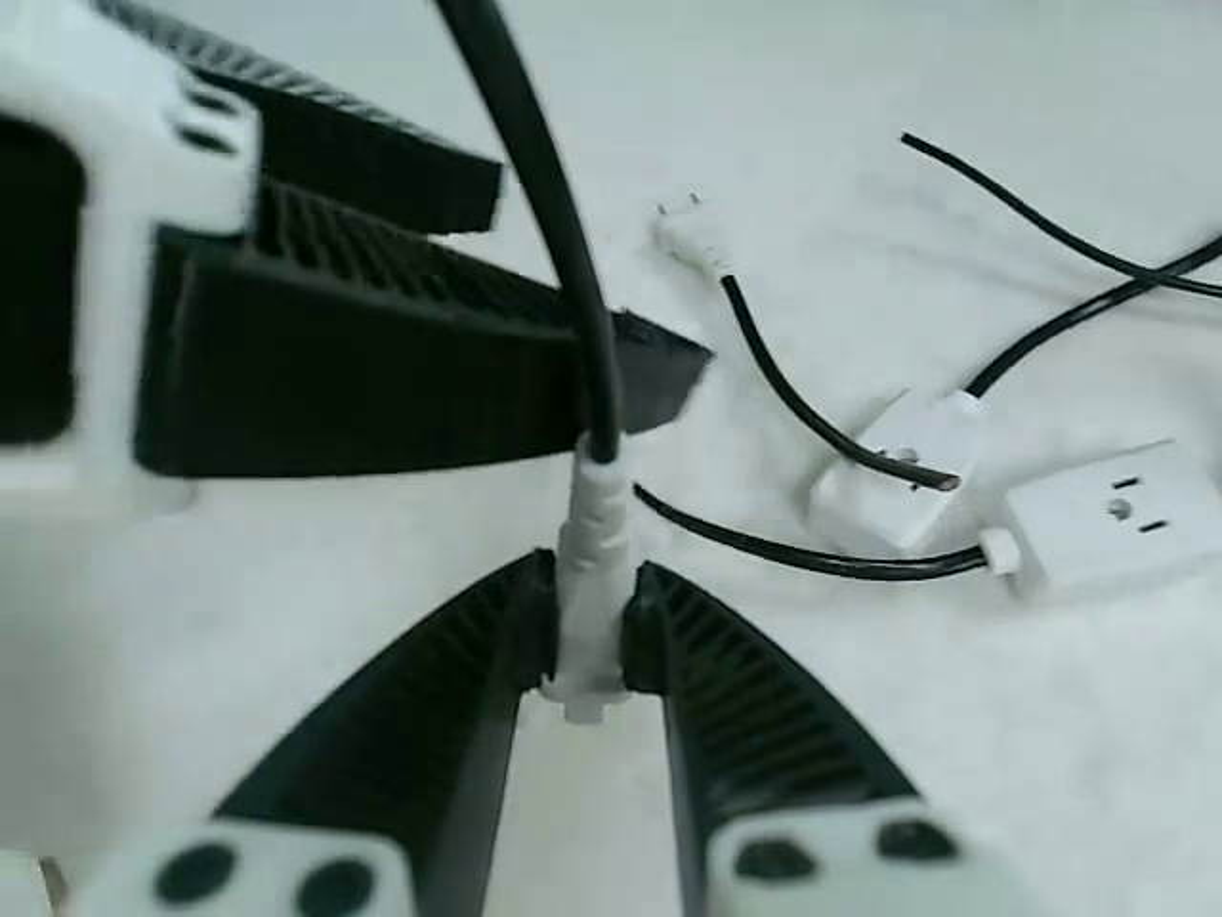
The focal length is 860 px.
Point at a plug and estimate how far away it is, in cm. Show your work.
Location: (871, 514)
Edge pixels: (845, 550), (956, 392)
Size in the image = √((956 - 845)² + (550 - 392)²) = 193 px
True size ≈ 5.6 cm
Depth = focal length × true size / size in the image = 860 × 5.6 / 193 = 25.0 cm
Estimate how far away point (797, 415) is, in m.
0.248
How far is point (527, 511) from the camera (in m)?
0.268
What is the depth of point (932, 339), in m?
0.278
